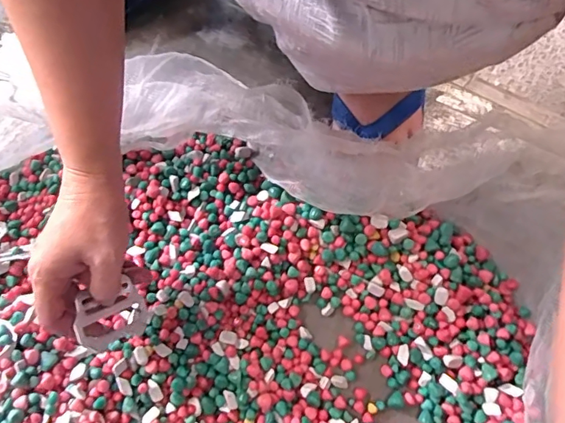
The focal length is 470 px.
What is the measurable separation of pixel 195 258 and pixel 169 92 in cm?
15.7

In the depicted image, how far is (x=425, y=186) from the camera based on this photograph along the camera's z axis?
16.15 inches

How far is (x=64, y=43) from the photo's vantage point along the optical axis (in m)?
0.282

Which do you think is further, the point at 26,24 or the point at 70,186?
the point at 70,186

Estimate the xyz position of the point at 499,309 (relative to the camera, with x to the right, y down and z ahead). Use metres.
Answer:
(0.189, 0.085, 0.436)

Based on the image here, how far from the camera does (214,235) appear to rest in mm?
455

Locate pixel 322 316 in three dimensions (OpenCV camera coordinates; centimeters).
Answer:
(3.5, 9.5, 44.5)

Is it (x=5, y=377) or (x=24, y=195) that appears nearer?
(x=5, y=377)

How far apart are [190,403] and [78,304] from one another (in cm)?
12.8

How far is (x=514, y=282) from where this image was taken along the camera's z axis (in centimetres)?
44.6

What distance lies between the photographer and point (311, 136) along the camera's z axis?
0.404 metres

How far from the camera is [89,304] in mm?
352

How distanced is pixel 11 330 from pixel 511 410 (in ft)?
1.372

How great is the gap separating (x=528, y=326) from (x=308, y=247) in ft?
0.667

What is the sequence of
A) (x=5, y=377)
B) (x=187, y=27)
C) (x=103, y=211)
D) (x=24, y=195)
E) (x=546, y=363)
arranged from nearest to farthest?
(x=103, y=211) < (x=5, y=377) < (x=546, y=363) < (x=24, y=195) < (x=187, y=27)

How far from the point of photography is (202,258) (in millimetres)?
445

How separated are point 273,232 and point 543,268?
23.8 centimetres

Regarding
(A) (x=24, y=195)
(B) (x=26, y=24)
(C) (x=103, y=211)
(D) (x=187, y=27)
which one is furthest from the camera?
(D) (x=187, y=27)

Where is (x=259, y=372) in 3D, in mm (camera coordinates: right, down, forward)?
(-21, 136, 412)

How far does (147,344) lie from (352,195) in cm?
22.0

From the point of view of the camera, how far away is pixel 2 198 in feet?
1.551

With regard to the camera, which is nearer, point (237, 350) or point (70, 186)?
point (70, 186)

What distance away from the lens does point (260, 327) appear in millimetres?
428
